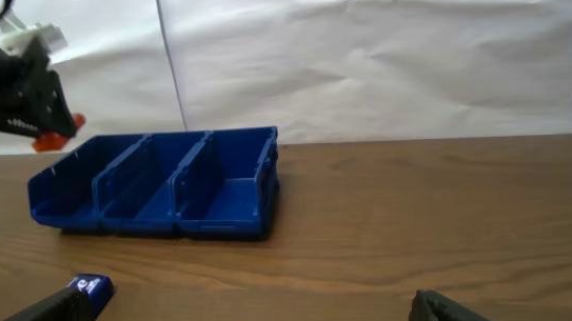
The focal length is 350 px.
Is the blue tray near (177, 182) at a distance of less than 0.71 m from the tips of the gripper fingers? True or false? true
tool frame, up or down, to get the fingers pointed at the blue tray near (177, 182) down
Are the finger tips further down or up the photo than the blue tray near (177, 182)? down
